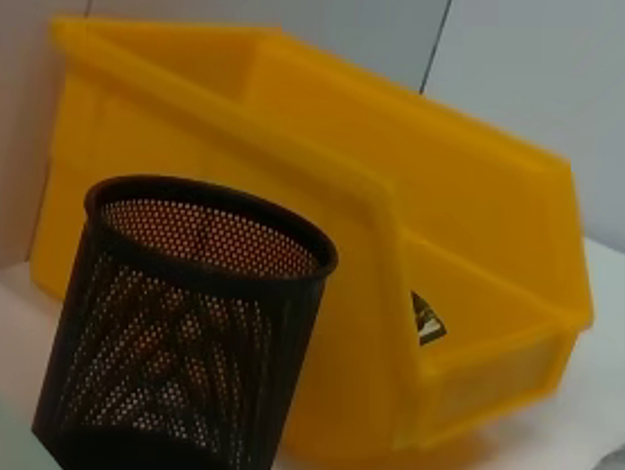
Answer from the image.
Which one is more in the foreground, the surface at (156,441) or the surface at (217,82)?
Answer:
the surface at (156,441)
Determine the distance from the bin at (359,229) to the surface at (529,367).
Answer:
roughly 0.115m
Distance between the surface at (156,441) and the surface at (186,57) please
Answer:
roughly 0.252m
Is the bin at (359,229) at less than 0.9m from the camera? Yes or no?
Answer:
yes
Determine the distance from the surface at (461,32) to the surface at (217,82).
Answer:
roughly 0.333m
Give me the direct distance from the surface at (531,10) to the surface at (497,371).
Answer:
roughly 0.447m
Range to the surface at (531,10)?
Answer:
roughly 0.927m
